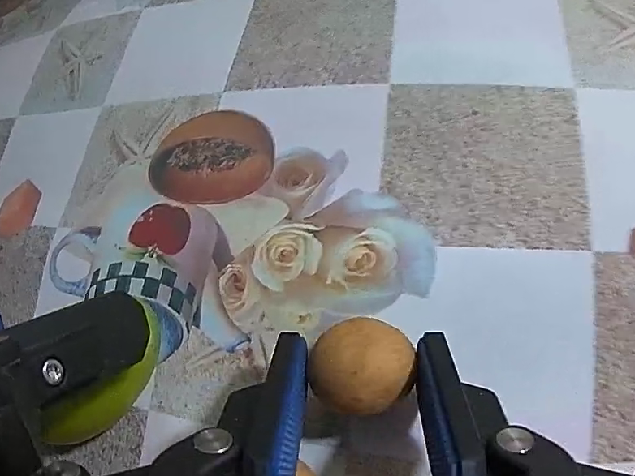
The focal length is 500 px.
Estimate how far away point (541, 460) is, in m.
0.071
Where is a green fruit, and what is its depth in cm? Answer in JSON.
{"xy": [89, 411], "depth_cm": 12.3}
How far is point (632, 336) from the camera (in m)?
0.122
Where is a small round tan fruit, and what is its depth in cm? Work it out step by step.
Pixel: (360, 363)
Edge pixels: (360, 318), (360, 414)
Size in pixels = 414 − 318 = 96 px
Physical size ≈ 2.3 cm
Distance from the camera = focal length × physical size / size in pixels = 500 × 2.3 / 96 = 12.0 cm
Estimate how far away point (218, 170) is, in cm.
17.5
